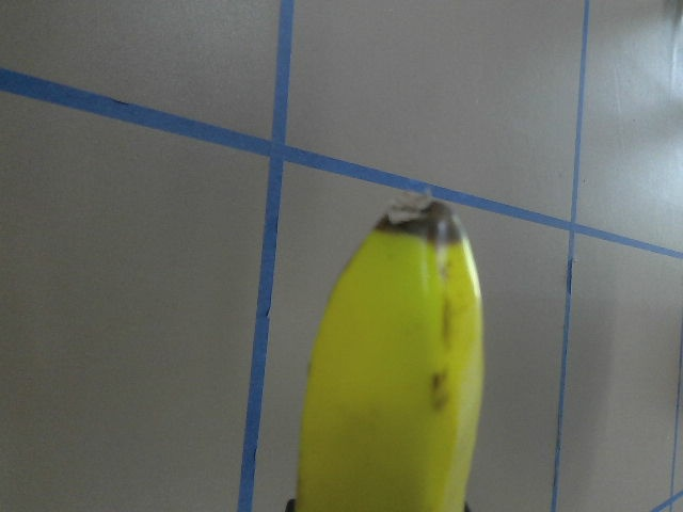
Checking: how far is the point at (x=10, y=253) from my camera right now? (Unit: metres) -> About 0.226 metres.
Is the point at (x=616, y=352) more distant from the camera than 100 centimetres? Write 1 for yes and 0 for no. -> 0
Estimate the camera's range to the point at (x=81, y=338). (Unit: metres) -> Close to 0.246 metres.
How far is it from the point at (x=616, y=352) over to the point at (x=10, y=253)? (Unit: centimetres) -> Just about 67.4 centimetres.
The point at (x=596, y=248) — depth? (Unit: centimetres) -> It's about 59.8 centimetres away.
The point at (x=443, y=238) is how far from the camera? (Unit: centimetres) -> It's 10.3 centimetres away.
